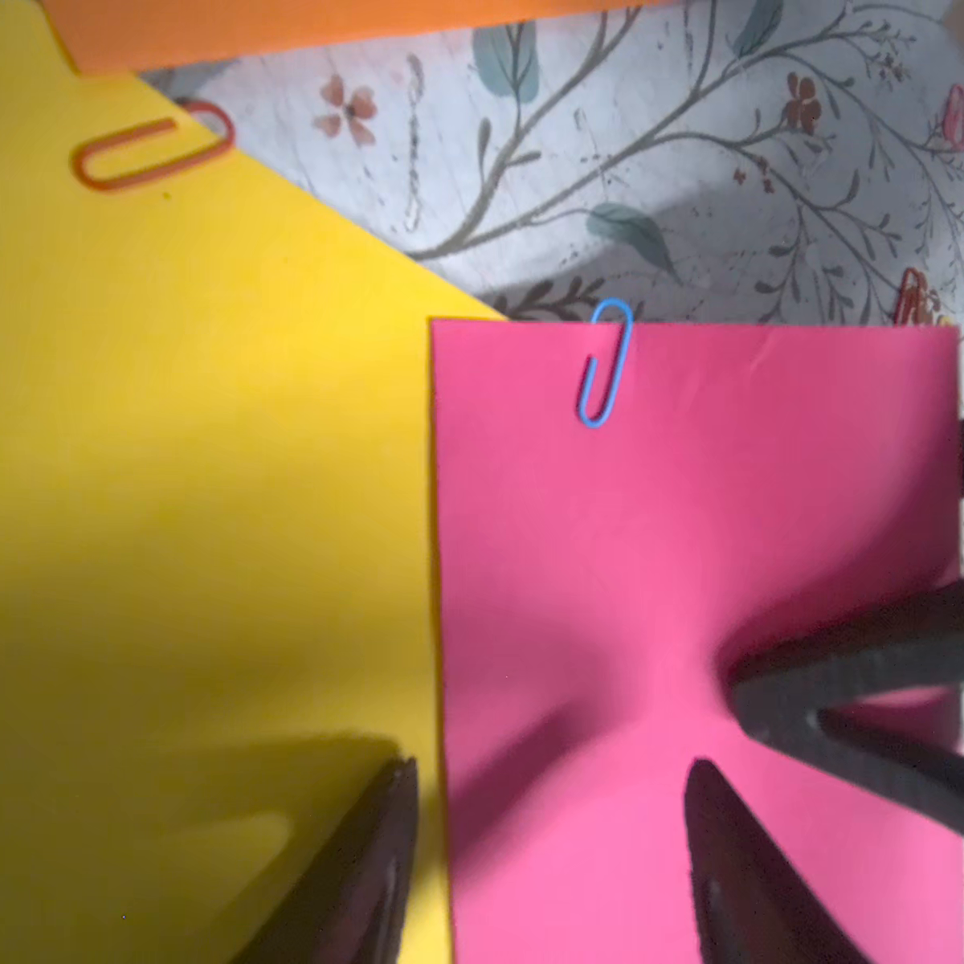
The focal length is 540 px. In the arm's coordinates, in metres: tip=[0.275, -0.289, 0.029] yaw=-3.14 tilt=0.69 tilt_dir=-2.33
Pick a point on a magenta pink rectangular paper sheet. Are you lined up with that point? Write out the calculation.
Magenta pink rectangular paper sheet: at (674, 517)
Going straight down, the gripper lands at: (516, 759)
Offset right in the image ≈ 0.031 m
Offset up in the image ≈ 0.044 m
Image right, in the arm's axes = (cos(yaw), sin(yaw)) = (cos(-3.14), sin(-3.14)) = (-1.000, -0.002)
Image up, in the arm's axes = (-sin(yaw), cos(yaw)) = (0.002, -1.000)
Move = offset right × image right + offset up × image up = 0.031 × (-1.000, -0.002) + 0.044 × (0.002, -1.000) = (-0.031, -0.044) m
New position = tip + move = (0.275, -0.289) + (-0.031, -0.044) = (0.244, -0.333) m
Distance to move = √((-0.031)² + (-0.044)²) = 0.054 m
Lined up (within 0.02 m)? 0.054 ≥ 0.02, so no
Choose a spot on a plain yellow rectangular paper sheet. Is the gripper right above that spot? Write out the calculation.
Plain yellow rectangular paper sheet: at (108, 467)
Going straight down, the gripper lands at: (516, 759)
Offset right in the image ≈ -0.063 m
Offset up in the image ≈ 0.053 m
Image right, in the arm's axes = (cos(yaw), sin(yaw)) = (cos(-3.14), sin(-3.14)) = (-1.000, -0.002)
Image up, in the arm's axes = (-sin(yaw), cos(yaw)) = (0.002, -1.000)
Move = offset right × image right + offset up × image up = -0.063 × (-1.000, -0.002) + 0.053 × (0.002, -1.000) = (0.063, -0.053) m
New position = tip + move = (0.275, -0.289) + (0.063, -0.053) = (0.338, -0.342) m
Distance to move = √(0.063² + (-0.053)²) = 0.082 m
Lined up (within 0.02 m)? 0.082 ≥ 0.02, so no
